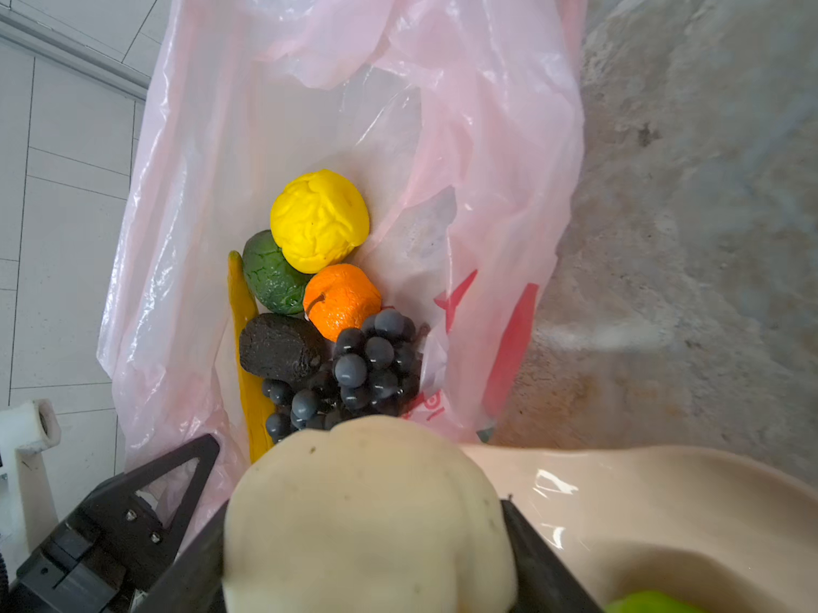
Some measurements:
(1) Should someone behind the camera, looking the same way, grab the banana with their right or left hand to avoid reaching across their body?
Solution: left
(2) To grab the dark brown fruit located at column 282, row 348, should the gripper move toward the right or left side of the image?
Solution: left
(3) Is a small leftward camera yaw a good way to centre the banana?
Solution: yes
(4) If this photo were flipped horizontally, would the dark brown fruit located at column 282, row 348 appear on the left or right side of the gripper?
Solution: right
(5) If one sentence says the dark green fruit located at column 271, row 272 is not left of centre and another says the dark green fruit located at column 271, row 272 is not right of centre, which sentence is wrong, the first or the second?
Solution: the first
